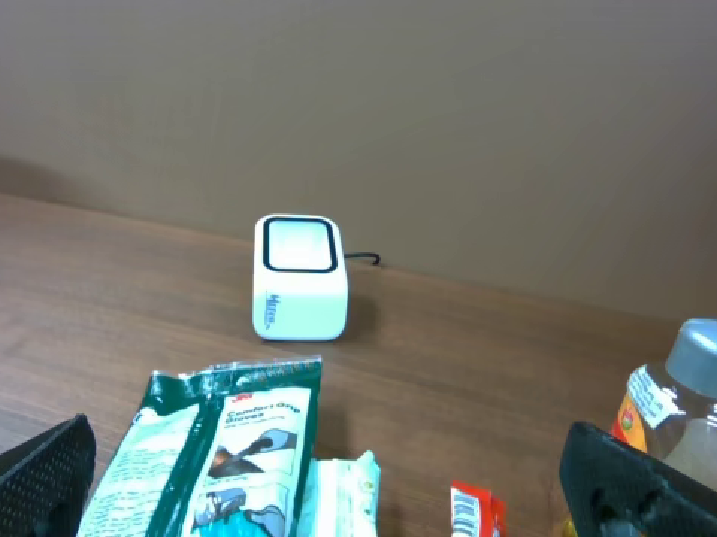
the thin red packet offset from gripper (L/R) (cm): 7.9 to the right
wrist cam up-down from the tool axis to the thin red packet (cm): 15.3 down
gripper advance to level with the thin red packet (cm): 11.1
